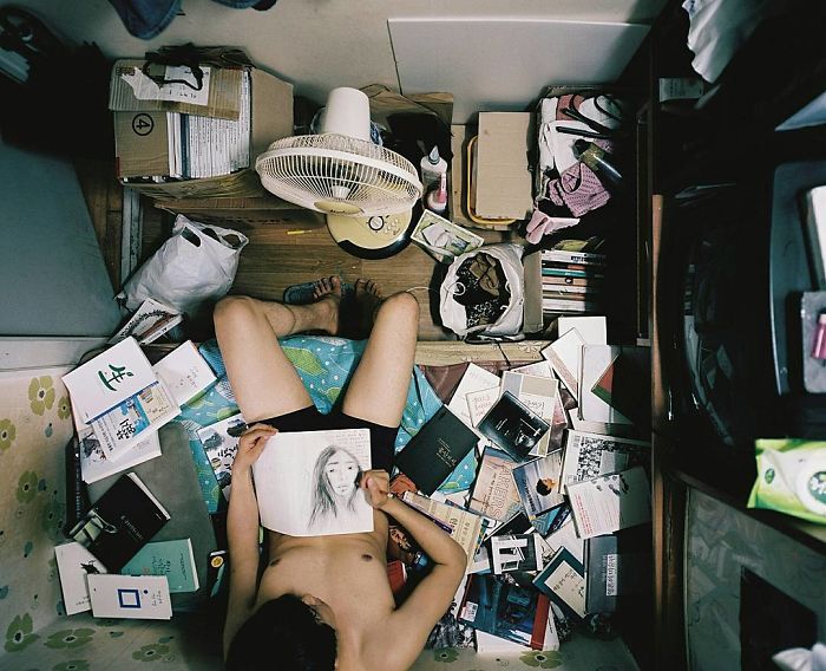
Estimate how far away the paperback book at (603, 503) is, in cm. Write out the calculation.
Edges: (572, 514), (650, 493)
Physical size ≈ 29.0 cm
Size in the image = √((650 - 572)² + (514 - 493)²) = 81 px
Focal length ≈ 500 px
Depth = focal length · physical size / size in the image = 500 · 29.0 / 81 = 179.0 cm
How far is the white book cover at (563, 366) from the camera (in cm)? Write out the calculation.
Edges: (542, 349), (577, 399)
Physical size ≈ 21.7 cm
Size in the image = √((577 - 542)² + (399 - 349)²) = 61 px
Depth = focal length · physical size / size in the image = 500 · 21.7 / 61 = 177.9 cm
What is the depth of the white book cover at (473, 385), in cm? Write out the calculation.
Edges: (488, 370), (462, 421)
Physical size ≈ 20.6 cm
Size in the image = √((488 - 462)² + (421 - 370)²) = 57 px
Depth = focal length · physical size / size in the image = 500 · 20.6 / 57 = 180.7 cm
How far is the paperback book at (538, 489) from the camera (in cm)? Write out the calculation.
Edges: (535, 458), (552, 508)
Physical size ≈ 19.4 cm
Size in the image = √((552 - 535)² + (508 - 458)²) = 53 px
Depth = focal length · physical size / size in the image = 500 · 19.4 / 53 = 183.0 cm
